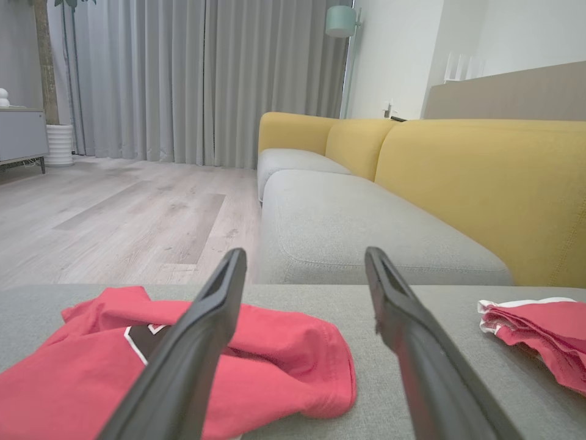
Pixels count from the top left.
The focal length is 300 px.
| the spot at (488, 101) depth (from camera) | 130 cm |
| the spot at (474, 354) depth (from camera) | 29 cm |
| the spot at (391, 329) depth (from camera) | 8 cm |
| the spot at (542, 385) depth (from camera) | 25 cm |
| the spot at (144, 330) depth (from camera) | 23 cm |
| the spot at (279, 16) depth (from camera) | 324 cm |
